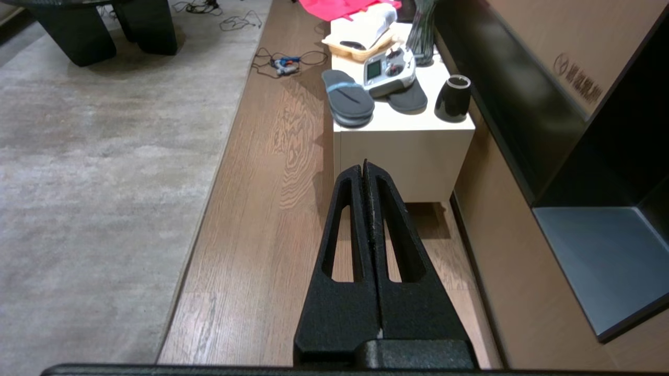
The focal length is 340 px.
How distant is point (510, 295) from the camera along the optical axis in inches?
32.30

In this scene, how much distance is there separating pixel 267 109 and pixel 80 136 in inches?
32.91

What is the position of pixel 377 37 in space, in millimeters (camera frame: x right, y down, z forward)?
(146, -520, 1199)

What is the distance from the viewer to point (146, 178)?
132.0cm

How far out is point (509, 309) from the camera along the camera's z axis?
0.83 meters

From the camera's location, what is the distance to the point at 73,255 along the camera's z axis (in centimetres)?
108.2

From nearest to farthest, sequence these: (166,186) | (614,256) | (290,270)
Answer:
(614,256) < (290,270) < (166,186)

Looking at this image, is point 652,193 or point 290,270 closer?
point 652,193

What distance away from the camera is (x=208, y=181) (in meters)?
1.31

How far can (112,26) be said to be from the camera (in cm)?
222.9

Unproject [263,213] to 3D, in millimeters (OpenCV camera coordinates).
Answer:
(-262, 103, 1214)

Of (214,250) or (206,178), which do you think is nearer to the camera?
(214,250)

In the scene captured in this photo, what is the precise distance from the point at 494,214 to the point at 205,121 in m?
1.28

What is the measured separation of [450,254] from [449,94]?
51.7cm

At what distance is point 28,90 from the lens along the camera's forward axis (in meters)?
1.75

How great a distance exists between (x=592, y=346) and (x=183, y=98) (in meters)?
1.80

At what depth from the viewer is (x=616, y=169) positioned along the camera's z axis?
66.5 centimetres

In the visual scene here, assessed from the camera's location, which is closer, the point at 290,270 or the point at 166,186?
the point at 290,270

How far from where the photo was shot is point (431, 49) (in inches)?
44.21

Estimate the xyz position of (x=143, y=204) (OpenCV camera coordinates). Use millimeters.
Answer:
(-705, 72, 1231)

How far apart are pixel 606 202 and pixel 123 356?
1219 mm

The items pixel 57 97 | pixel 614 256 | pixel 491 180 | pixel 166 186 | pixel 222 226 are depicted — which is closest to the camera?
pixel 614 256

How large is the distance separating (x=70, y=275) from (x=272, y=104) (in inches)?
41.95
